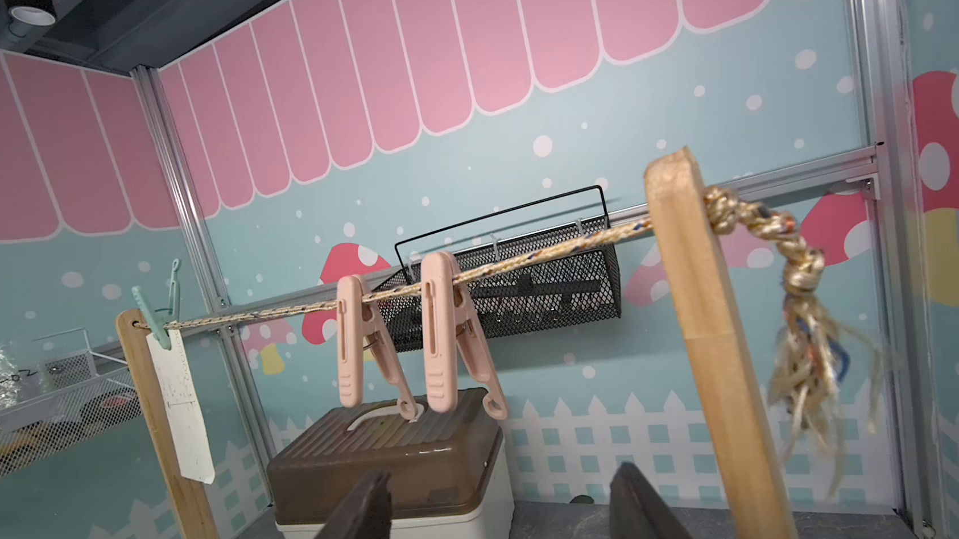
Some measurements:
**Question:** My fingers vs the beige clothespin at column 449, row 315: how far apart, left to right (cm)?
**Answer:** 2.0 centimetres left

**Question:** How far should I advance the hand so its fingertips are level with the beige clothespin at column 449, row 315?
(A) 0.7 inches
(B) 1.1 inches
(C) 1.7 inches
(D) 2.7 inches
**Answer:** D

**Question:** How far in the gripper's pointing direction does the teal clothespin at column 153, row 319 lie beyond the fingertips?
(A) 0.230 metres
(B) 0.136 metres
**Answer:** A

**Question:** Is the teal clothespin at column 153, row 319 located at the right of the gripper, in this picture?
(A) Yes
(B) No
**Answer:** B

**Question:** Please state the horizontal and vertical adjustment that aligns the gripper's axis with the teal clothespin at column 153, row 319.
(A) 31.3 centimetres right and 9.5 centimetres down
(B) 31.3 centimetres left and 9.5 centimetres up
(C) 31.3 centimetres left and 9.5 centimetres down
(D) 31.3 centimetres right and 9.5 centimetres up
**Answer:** C

